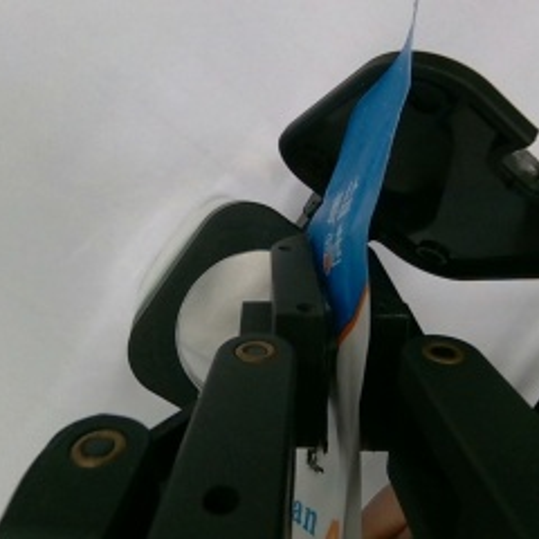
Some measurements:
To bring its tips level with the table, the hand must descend 5.3 inches.
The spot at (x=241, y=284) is 3.1 inches above the table.
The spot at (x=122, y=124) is 0.0 inches above the table.
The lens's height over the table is 9.4 inches.
